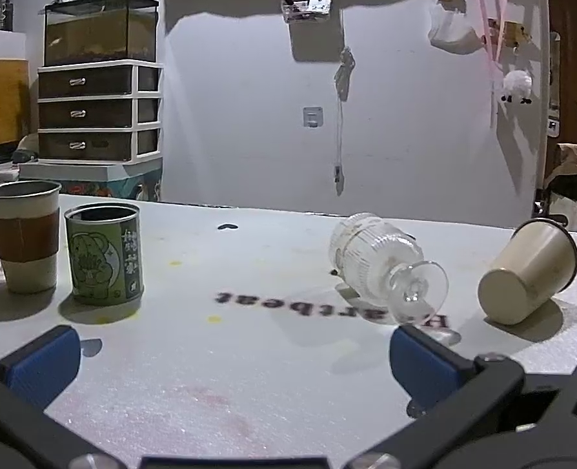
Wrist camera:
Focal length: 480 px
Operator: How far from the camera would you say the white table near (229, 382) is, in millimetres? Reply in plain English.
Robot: Looking through the camera, the white table near (229, 382) is about 317mm away.
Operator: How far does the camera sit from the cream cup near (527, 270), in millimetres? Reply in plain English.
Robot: In camera coordinates, the cream cup near (527, 270) has a depth of 382mm.
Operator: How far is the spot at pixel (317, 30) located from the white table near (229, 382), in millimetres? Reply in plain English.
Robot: As the crow flies, the spot at pixel (317, 30) to the white table near (229, 382) is 1146mm.
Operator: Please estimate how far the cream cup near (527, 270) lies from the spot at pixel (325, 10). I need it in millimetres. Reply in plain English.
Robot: Between the cream cup near (527, 270) and the spot at pixel (325, 10), the distance is 1032mm.
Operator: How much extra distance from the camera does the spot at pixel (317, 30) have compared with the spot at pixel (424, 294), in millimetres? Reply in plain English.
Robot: The distance from the camera to the spot at pixel (317, 30) exceeds that to the spot at pixel (424, 294) by 852mm.
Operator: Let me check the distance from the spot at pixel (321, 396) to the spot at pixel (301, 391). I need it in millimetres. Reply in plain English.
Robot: Measured in 3D, the distance from the spot at pixel (321, 396) to the spot at pixel (301, 391) is 15mm.
